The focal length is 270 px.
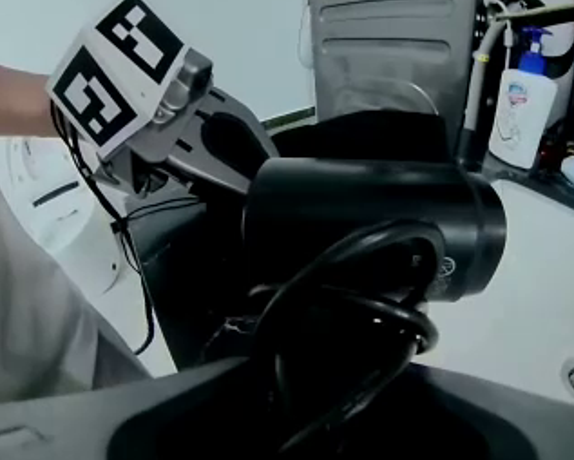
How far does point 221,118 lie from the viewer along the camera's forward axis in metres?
0.221

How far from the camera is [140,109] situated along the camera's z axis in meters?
0.144

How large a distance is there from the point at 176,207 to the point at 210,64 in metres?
0.150

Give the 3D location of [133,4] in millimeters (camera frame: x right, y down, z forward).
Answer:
(-100, -137, 132)

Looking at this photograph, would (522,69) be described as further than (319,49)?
No

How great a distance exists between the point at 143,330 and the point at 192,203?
3.954 ft

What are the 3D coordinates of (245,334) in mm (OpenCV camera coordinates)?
(-26, 63, 160)

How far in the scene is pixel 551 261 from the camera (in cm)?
19.4

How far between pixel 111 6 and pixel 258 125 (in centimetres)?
15.1

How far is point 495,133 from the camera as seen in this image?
292 mm

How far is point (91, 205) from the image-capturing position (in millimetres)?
1403

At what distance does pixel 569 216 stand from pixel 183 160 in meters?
0.391

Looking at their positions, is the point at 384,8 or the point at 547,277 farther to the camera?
the point at 384,8

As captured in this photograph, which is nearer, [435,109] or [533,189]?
[533,189]

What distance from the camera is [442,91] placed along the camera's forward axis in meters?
0.496

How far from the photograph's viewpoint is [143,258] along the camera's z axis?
226 millimetres

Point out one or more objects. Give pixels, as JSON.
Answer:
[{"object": "black hair dryer", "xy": [370, 216]}]

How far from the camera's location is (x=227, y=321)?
16.9 cm
